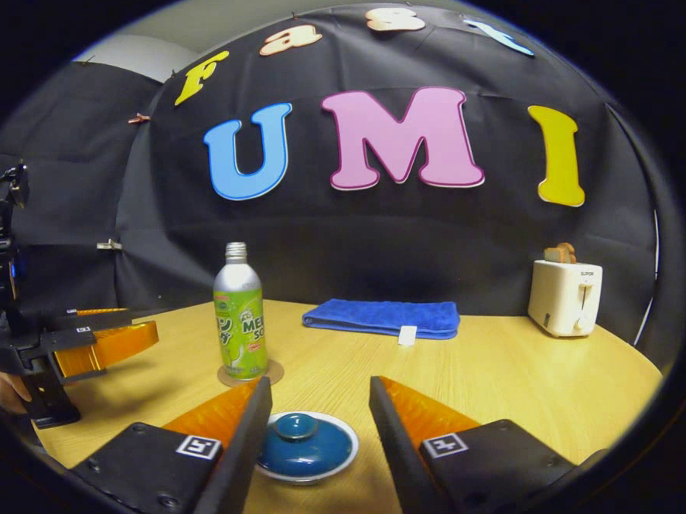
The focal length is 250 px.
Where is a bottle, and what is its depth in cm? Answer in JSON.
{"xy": [237, 280], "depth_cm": 29.6}
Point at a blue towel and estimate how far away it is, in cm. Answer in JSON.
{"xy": [370, 317], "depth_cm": 55.3}
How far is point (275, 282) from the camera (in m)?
0.784
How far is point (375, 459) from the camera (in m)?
0.150
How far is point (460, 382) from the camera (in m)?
0.264
